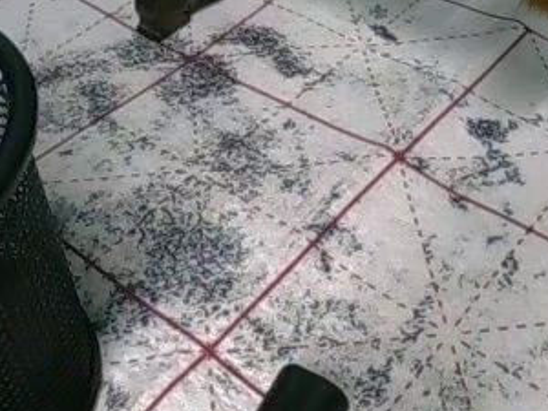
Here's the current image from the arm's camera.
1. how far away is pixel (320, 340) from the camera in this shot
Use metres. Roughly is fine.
0.21 metres
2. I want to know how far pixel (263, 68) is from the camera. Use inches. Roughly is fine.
12 inches
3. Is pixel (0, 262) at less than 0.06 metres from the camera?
No
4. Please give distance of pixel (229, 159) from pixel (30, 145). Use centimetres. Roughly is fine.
13 centimetres
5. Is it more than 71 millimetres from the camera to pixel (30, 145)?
Yes
